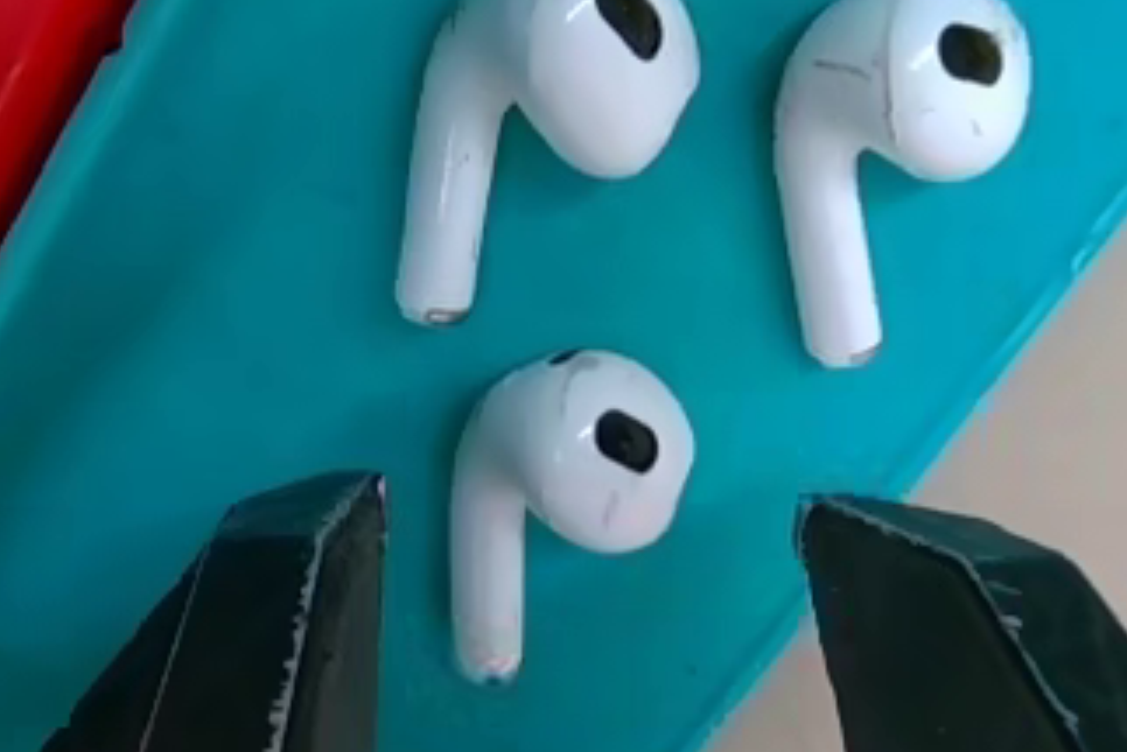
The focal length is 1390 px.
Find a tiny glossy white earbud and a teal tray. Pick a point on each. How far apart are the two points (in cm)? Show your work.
Tiny glossy white earbud: at (582, 445), depth ≈ 11.1 cm
Teal tray: at (187, 341), depth ≈ 11.3 cm
Gap across the image ≈ 3.3 cm
Depth gap = 11.3 − 11.1 = 0.2 cm
Straight-line distance = √(gap across the image² + depth gap²) = √(3.3² + 0.2²) = 3.3 cm
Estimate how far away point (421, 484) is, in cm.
12.3
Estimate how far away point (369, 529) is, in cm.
10.3
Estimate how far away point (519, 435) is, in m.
0.11
